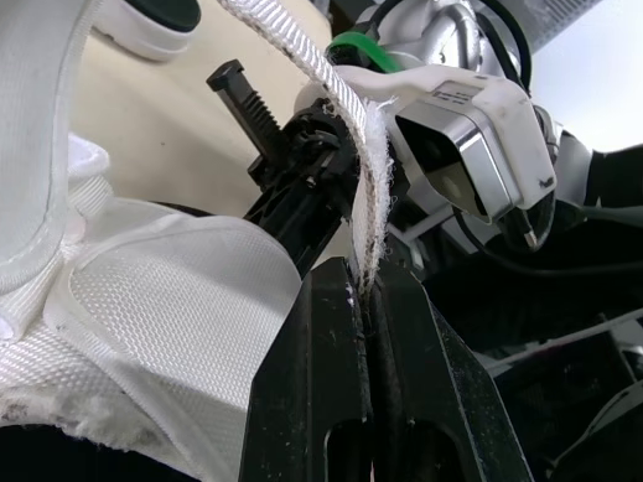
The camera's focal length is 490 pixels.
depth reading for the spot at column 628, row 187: 32.4 cm
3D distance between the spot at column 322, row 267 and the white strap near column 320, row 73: 3.1 cm
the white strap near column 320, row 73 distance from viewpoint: 7.1 cm
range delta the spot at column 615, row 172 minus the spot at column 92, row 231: 20.2 cm
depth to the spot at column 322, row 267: 8.2 cm
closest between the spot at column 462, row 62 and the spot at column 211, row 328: the spot at column 211, row 328
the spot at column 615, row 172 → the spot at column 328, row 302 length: 32.9 cm
